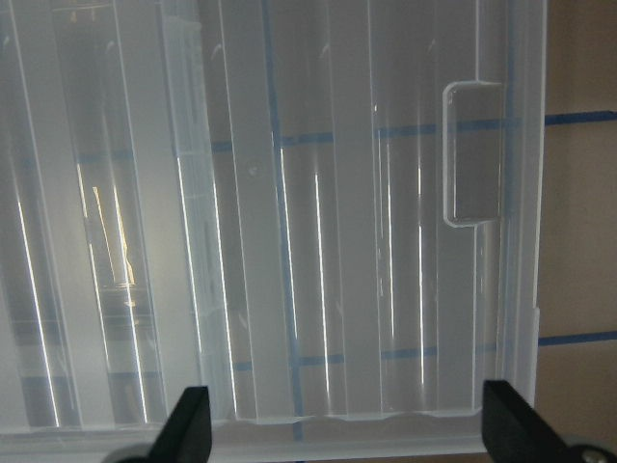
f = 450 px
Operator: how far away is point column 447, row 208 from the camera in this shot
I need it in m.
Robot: Approximately 0.464 m.
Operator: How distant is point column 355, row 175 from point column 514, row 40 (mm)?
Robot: Looks like 199 mm.
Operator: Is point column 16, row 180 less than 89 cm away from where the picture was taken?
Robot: Yes.
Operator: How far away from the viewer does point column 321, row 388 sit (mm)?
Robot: Roughly 501 mm.
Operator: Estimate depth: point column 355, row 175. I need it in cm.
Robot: Roughly 45.6 cm from the viewpoint.
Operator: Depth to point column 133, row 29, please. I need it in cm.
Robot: Somewhere near 42.2 cm.
